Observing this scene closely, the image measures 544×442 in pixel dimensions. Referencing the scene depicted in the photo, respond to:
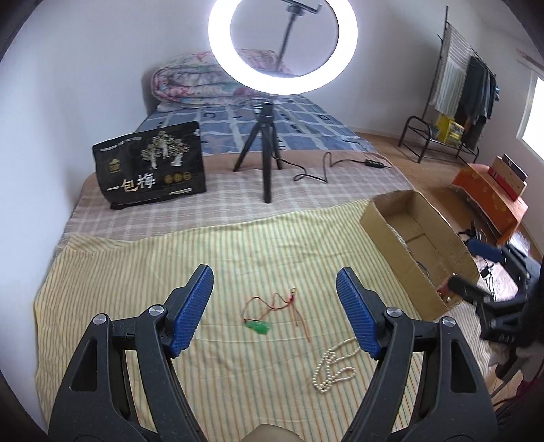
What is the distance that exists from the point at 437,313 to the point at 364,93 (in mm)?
1894

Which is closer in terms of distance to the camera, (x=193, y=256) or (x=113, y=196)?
(x=193, y=256)

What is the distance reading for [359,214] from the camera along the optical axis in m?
0.43

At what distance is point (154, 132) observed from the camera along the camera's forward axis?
1.068 feet

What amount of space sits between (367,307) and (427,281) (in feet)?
0.86

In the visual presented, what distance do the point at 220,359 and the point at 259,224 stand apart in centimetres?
23.6

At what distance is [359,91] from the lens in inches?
59.85

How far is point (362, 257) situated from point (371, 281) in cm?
4.8

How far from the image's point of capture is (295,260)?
330mm

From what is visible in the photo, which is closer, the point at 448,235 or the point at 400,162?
the point at 448,235

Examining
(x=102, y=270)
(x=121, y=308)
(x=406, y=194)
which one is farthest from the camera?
(x=406, y=194)

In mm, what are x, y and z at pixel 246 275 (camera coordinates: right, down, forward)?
(-39, 90, 301)

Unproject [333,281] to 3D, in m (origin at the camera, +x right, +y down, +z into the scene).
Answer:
(0.094, 0.104, 0.304)

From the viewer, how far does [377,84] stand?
1.47 m

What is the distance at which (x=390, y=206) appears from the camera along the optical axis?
1.337 feet

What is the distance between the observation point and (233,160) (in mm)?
535

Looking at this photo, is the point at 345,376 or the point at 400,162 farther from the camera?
the point at 400,162

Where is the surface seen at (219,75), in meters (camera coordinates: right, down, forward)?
(-0.269, -0.703, 0.867)

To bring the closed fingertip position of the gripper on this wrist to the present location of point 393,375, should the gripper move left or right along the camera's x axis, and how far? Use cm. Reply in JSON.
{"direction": "right", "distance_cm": 3.6}

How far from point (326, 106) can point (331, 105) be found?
1.97 inches

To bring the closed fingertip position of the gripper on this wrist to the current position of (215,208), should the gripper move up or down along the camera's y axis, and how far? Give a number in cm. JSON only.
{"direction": "up", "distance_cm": 4.7}

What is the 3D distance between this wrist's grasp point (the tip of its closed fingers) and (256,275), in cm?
18.4

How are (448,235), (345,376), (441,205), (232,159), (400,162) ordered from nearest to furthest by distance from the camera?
(345,376) → (448,235) → (232,159) → (441,205) → (400,162)

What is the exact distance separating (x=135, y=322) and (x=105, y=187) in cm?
39.5

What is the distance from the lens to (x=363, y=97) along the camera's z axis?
5.106 feet

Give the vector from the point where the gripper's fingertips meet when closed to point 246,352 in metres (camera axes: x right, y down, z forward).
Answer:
(-0.032, 0.137, 0.088)

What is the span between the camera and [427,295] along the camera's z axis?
0.787ft
